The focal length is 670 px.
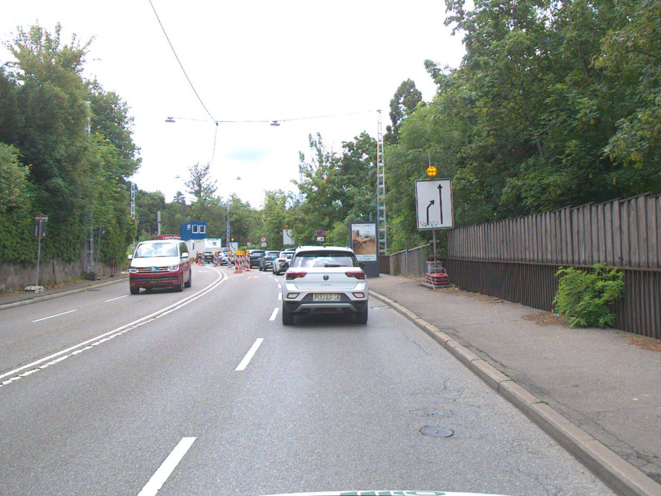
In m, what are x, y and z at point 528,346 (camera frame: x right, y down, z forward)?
(2.69, 1.27, 8.95)

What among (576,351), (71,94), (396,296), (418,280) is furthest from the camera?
(71,94)

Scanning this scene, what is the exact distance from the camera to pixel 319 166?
73.0 metres

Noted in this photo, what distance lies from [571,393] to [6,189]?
2238 cm

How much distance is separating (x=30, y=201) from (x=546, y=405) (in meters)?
25.5

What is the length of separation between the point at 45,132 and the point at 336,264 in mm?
21606

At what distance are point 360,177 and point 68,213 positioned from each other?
1474 inches

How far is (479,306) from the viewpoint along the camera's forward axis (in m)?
15.2

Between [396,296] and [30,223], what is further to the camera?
[30,223]

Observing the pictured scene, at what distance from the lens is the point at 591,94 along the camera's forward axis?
16610 mm

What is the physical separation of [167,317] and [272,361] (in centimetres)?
676

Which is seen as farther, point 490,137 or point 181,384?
point 490,137

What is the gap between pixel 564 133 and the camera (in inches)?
636

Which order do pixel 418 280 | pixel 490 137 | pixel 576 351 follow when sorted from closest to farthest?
pixel 576 351 → pixel 490 137 → pixel 418 280

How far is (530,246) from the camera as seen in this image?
14.8 meters

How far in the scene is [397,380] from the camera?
7.75 metres

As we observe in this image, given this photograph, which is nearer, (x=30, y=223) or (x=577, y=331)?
(x=577, y=331)

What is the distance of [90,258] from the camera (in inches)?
1534

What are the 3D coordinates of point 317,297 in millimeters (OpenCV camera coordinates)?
(-243, 894, 12756)

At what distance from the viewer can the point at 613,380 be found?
21.5 ft

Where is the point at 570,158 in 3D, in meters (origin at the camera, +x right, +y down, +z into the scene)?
(6.43, -2.28, 17.57)

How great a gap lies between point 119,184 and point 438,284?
1192 inches

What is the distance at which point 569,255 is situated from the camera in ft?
41.0
